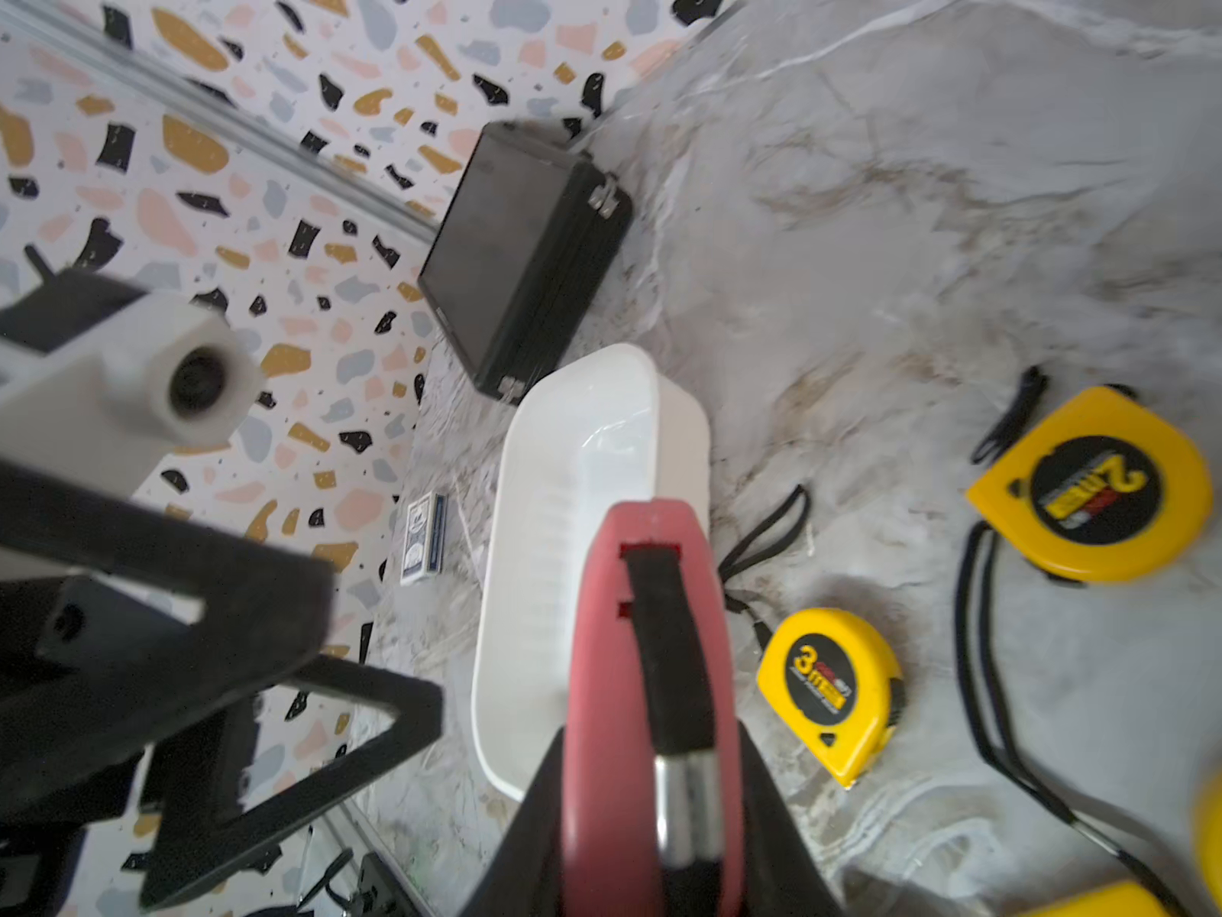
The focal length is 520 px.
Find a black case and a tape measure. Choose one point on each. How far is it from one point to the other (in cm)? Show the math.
Black case: at (538, 218), depth ~ 43.2 cm
Tape measure: at (829, 676), depth ~ 21.8 cm
Gap across the image ~ 32.1 cm
Depth gap = 43.2 - 21.8 = 21.4 cm
Straight-line distance = sqrt(gap across the image**2 + depth gap**2) = sqrt(32.1**2 + 21.4**2) = 38.6 cm
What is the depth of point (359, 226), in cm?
74.6
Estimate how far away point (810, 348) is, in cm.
29.2
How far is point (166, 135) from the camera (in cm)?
60.6
